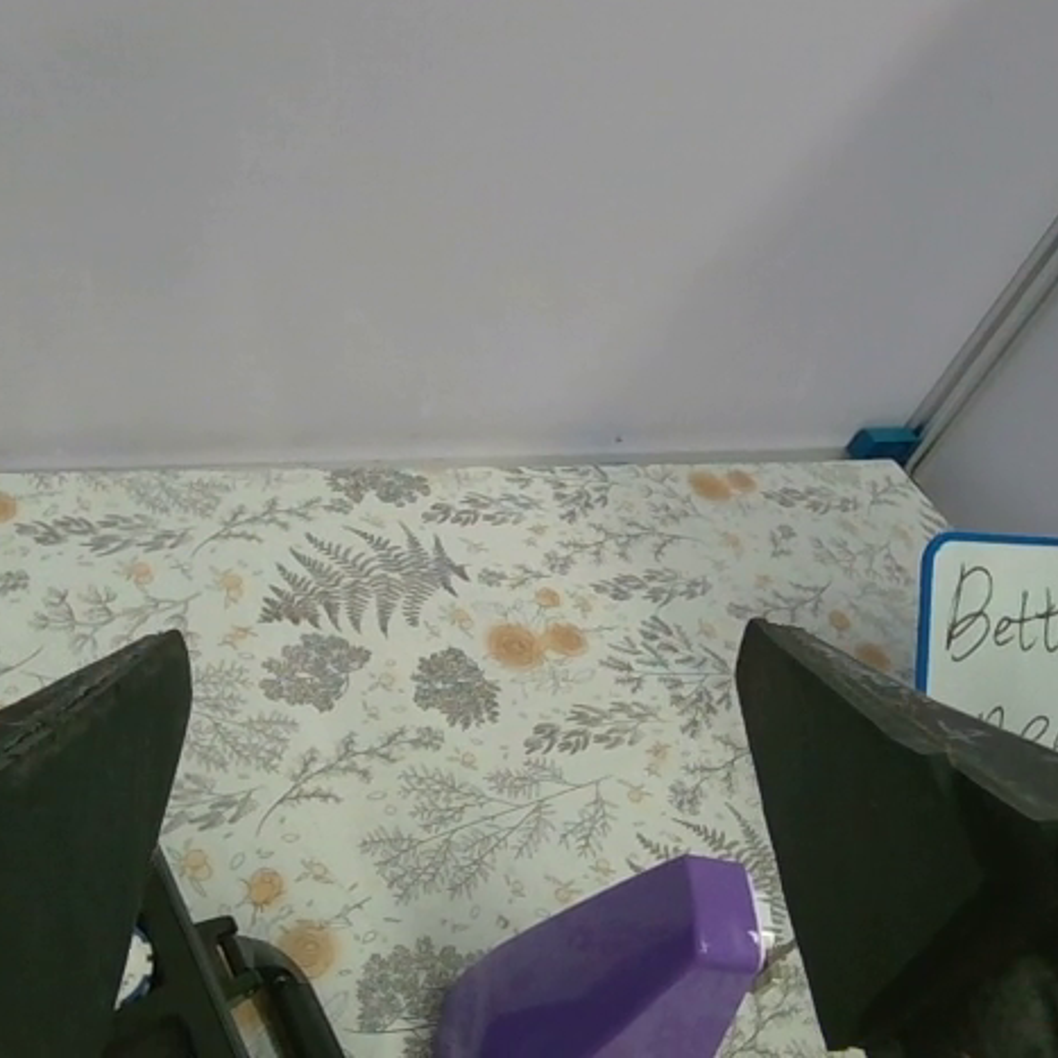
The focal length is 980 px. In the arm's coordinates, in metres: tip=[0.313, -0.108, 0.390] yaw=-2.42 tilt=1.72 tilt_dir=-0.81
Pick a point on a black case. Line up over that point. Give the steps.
Black case: at (180, 995)
Spot straight below the gripper: below the image
Gap right in the image ≈ -0.037 m
Gap up in the image ≈ 0.070 m
Image right, in the arm's axes = (cos(yaw), sin(yaw)) = (cos(-2.42), sin(-2.42)) = (-0.751, -0.661)
Image up, in the arm's axes = (-sin(yaw), cos(yaw)) = (0.661, -0.751)
Move = gap right · image right + gap up · image up = -0.037 · (-0.751, -0.661) + 0.070 · (0.661, -0.751) = (0.074, -0.028) m
Goal = tip + move = (0.313, -0.108) + (0.074, -0.028) = (0.387, -0.136) m
Length of the move = √(0.074² + (-0.028)²) = 0.079 m
Lined up to begin with (within 0.02 m)? 0.079 ≥ 0.02, so no
